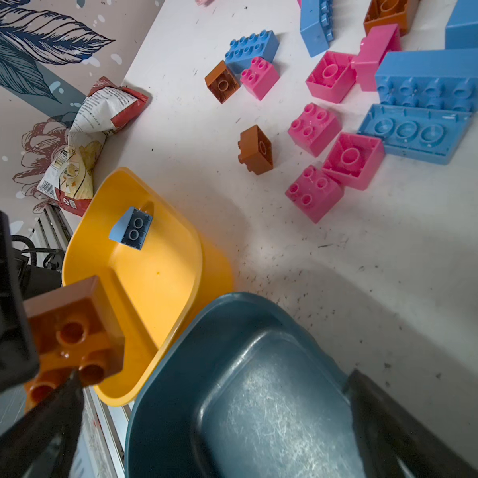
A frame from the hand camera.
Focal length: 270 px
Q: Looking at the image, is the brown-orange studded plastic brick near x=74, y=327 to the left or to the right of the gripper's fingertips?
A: Left
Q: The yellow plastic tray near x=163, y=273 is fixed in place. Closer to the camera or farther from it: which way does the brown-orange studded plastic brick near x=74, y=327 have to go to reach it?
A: Farther
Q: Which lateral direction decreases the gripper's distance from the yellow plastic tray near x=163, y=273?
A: Left
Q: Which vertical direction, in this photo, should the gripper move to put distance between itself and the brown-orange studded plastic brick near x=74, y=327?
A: Down
